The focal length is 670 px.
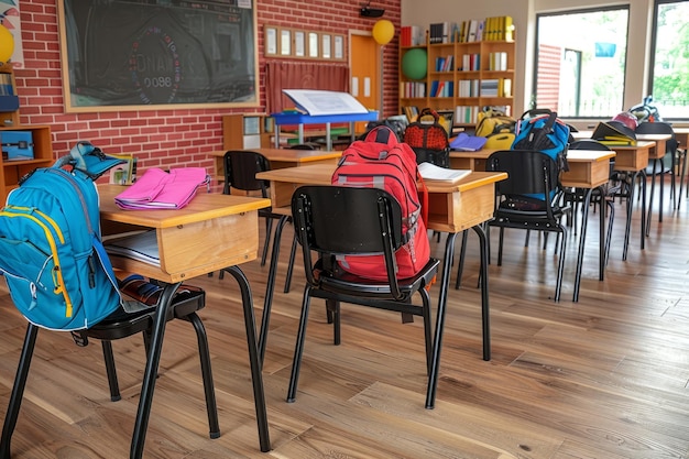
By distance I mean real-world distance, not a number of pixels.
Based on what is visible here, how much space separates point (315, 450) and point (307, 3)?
695 centimetres

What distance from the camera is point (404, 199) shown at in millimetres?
2195

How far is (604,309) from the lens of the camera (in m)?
3.51

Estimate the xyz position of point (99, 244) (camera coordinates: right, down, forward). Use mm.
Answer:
(-642, 40, 1759)

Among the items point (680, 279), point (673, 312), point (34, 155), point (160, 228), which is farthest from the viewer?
point (34, 155)

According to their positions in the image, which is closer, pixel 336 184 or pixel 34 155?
pixel 336 184

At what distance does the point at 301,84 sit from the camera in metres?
8.06

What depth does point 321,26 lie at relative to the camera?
8.41 meters

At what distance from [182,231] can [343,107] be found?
4.27 meters

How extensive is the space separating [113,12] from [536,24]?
5754 millimetres

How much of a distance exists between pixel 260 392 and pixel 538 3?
8333 millimetres

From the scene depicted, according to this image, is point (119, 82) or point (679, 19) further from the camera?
point (679, 19)

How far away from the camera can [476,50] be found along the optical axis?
9.17m

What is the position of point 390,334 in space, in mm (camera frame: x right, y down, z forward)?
(218, 500, 3205)

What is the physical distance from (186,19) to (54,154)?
192cm

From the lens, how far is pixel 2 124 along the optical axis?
5160mm

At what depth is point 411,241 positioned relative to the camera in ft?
7.48

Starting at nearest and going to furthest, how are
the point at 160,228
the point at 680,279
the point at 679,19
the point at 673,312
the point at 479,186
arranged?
1. the point at 160,228
2. the point at 479,186
3. the point at 673,312
4. the point at 680,279
5. the point at 679,19

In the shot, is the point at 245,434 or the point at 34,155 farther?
the point at 34,155

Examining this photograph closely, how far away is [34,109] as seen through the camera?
5.62 m

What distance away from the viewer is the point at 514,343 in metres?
3.06

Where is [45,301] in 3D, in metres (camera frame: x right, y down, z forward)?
(-0.79, 0.19, 1.77)

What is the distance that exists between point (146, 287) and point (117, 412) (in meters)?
0.60
